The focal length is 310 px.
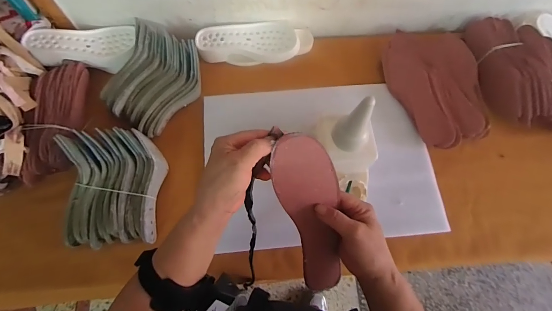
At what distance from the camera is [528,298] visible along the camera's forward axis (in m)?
1.21

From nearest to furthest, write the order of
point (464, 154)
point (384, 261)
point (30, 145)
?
point (384, 261) < point (30, 145) < point (464, 154)

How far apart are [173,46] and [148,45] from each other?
0.197 ft

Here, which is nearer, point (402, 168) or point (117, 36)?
point (402, 168)

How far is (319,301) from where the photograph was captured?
1176 mm

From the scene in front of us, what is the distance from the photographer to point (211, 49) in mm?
774

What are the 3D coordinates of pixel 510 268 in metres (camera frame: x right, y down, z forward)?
(0.968, 0.468, 1.267)

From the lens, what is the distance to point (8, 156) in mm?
592

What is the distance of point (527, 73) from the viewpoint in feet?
2.22

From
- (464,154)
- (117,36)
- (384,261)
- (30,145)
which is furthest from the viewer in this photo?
(117,36)

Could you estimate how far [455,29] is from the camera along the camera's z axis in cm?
83.3

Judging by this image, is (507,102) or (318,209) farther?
(507,102)

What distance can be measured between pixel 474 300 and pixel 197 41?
1379 millimetres

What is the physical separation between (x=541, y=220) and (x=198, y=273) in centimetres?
72.0

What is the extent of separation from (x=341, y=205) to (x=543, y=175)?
1.974 ft

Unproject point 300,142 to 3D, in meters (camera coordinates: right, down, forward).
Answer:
(0.028, -0.015, 0.341)

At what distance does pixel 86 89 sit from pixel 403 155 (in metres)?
0.75

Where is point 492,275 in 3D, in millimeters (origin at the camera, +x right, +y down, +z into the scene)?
(888, 493, 1258)

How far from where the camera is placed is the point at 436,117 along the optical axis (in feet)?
2.25

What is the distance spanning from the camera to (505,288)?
1.23 meters

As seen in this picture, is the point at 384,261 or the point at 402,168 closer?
the point at 384,261

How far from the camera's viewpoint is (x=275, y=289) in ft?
4.09

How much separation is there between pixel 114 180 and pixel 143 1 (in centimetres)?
41.2
